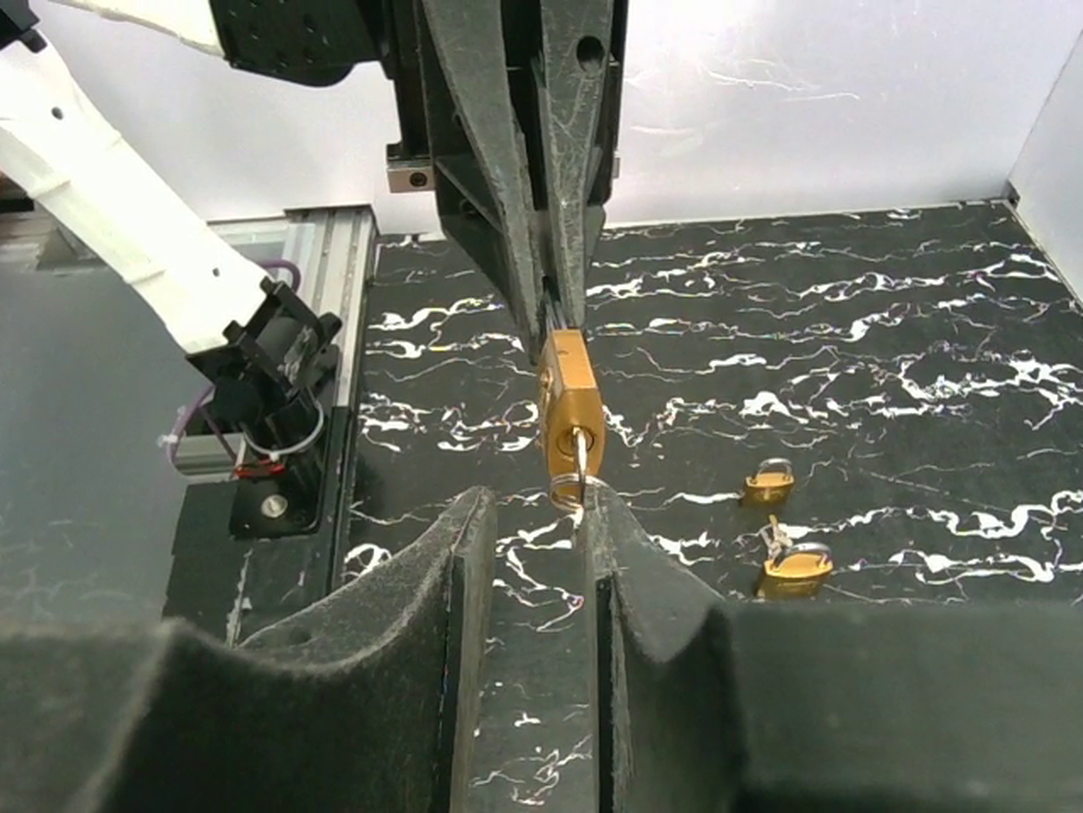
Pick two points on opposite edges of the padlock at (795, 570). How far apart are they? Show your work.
Real size ≈ 4.7 cm
Edge pixels: (764, 570), (831, 570)
Apparent size = 831 - 764 = 67 px
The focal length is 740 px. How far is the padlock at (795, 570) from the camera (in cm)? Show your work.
Distance = focal length × real size / apparent size = 740 × 4.7 / 67 = 51.9 cm
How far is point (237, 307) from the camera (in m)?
0.498
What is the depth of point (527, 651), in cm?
51.4
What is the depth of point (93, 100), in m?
0.695
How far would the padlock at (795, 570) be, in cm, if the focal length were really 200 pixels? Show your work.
Distance = focal length × real size / apparent size = 200 × 4.7 / 67 = 14.0 cm
